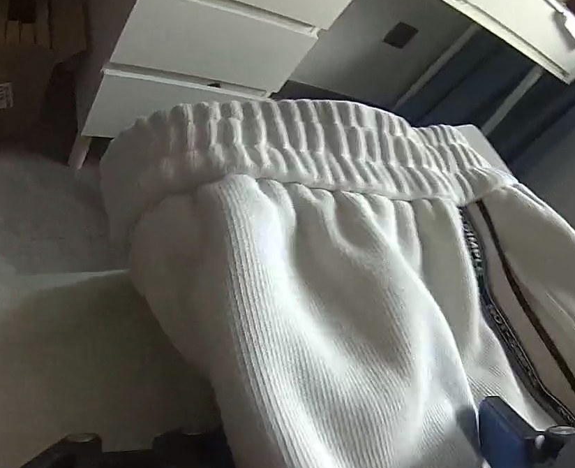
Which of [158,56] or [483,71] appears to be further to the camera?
[483,71]

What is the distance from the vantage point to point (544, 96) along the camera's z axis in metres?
1.419

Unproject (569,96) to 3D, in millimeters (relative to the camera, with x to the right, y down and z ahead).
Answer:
(827, -437, 1370)

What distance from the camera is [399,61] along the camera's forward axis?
163.1 cm

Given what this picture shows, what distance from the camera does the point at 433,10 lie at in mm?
1466

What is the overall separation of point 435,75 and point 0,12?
1.330 meters

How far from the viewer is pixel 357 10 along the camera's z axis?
1401 millimetres

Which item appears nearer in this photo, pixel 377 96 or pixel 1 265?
pixel 1 265

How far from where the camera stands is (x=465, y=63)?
1.583m

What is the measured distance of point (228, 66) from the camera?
0.932 metres

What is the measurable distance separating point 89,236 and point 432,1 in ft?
3.846

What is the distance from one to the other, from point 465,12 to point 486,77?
58.9cm

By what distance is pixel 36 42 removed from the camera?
836 millimetres

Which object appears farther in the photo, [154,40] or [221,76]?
[221,76]

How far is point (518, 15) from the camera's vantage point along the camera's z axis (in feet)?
3.415

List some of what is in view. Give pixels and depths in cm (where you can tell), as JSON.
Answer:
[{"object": "elastic waistband", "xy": [301, 138]}, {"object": "cardboard box", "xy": [22, 40], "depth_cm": 86.8}]

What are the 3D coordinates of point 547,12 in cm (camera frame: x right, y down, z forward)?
(58.7, -54.4, 105.0)

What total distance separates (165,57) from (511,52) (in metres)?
1.094
